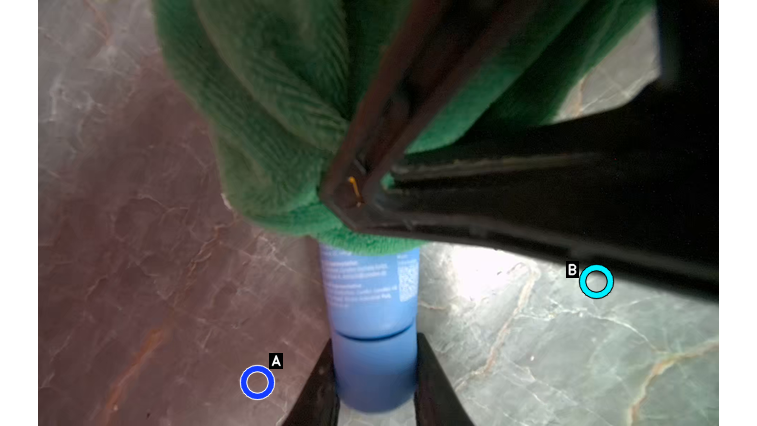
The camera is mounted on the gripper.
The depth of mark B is 0.092 m.
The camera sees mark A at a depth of 0.103 m.
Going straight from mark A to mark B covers 0.144 m.
